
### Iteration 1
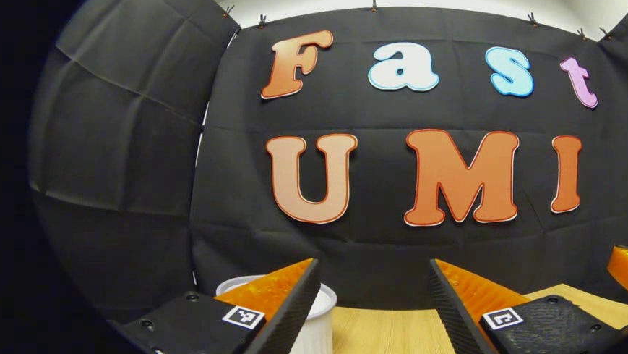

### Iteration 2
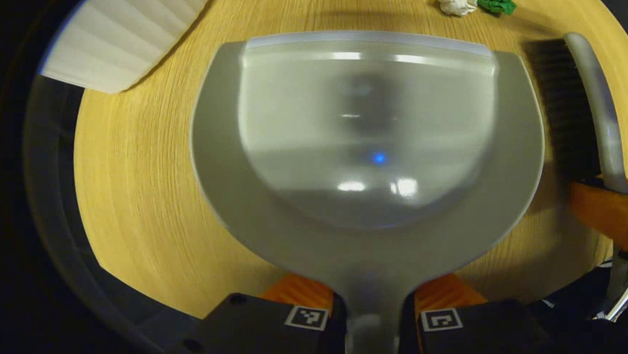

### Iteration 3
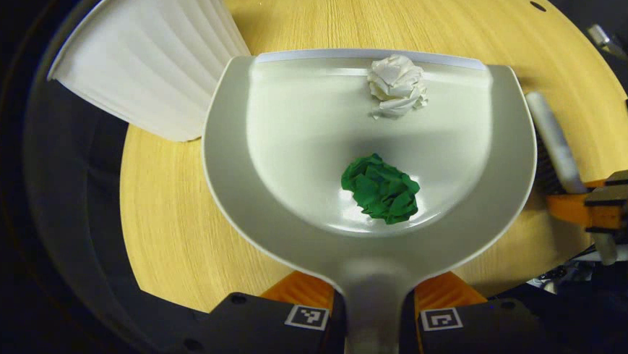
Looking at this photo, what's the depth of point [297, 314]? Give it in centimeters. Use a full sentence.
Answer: Point [297, 314] sits 7.7cm from the camera.
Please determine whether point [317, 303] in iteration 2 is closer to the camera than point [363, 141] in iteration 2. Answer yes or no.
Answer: yes
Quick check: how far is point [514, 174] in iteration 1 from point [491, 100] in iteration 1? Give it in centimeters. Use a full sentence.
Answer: From point [514, 174] in iteration 1 to point [491, 100] in iteration 1 it is 23.7cm.
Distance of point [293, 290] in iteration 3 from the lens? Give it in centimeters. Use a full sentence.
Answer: The z-distance from the camera to point [293, 290] in iteration 3 is 10.0cm.
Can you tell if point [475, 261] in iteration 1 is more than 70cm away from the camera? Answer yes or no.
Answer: no
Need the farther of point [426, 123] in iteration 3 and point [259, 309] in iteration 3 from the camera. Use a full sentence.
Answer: From the camera's viewpoint, the farther of point [426, 123] in iteration 3 and point [259, 309] in iteration 3 is point [426, 123] in iteration 3.
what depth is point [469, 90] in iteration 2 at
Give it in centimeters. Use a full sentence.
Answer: Point [469, 90] in iteration 2 lies at roughly 12.9cm from the camera.
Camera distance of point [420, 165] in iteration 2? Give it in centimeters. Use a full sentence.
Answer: The estimated depth of point [420, 165] in iteration 2 from the camera is 14.3cm.
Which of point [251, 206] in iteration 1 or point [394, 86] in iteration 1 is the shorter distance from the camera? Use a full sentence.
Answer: Between point [394, 86] in iteration 1 and point [251, 206] in iteration 1, the nearer to the camera turns out to be point [394, 86] in iteration 1.
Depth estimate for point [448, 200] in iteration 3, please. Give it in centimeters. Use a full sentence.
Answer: Point [448, 200] in iteration 3 lies at roughly 14.0cm from the camera.
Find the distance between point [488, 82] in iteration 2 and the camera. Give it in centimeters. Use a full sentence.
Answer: The depth of point [488, 82] in iteration 2 is 12.4cm.
